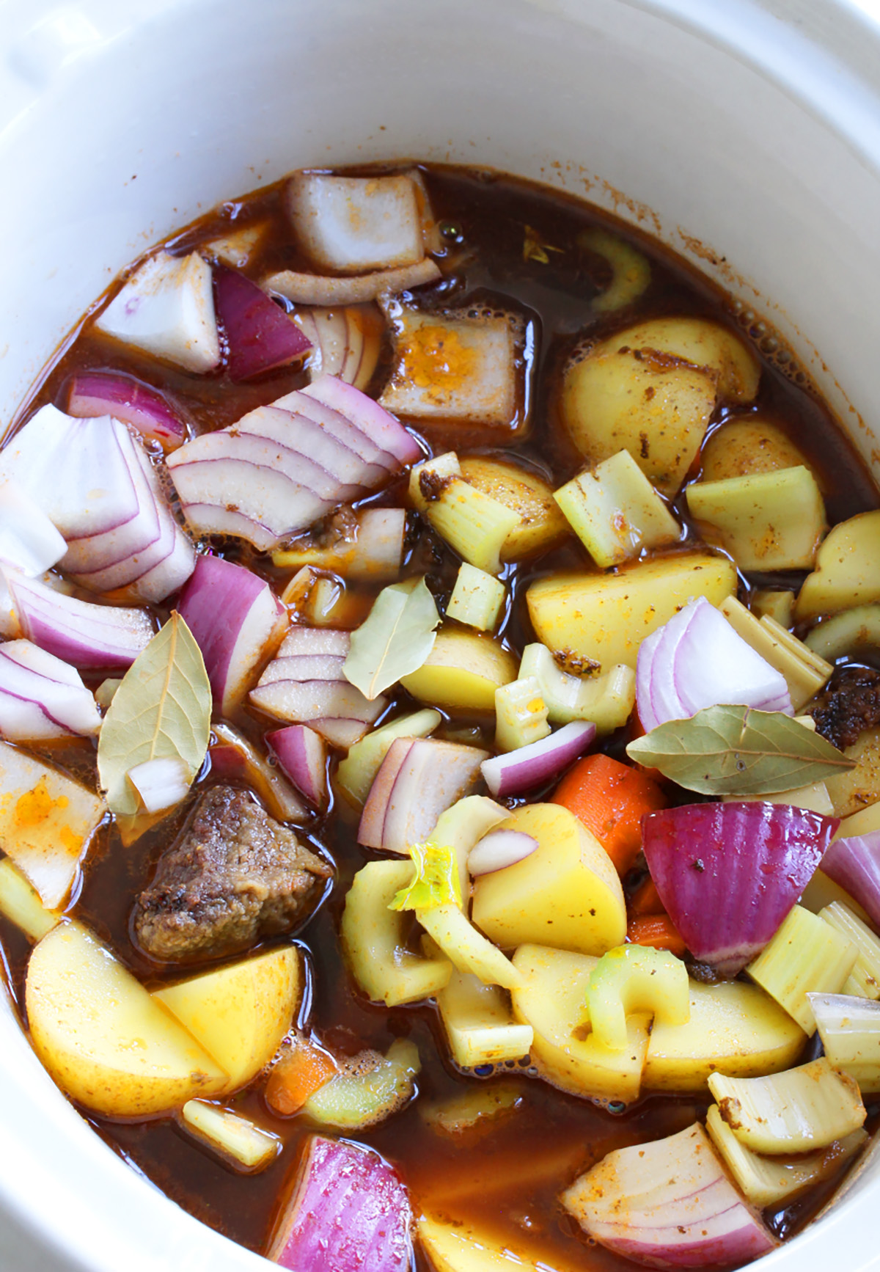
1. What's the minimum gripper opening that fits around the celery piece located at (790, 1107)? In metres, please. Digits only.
0.019
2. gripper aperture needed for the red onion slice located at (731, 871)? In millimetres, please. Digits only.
45
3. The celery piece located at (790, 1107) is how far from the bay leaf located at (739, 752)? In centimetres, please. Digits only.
8.1
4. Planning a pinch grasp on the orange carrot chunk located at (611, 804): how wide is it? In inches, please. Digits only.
1.0
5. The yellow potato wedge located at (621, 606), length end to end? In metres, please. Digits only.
0.053
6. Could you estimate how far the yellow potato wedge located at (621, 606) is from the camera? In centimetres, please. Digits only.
35.5
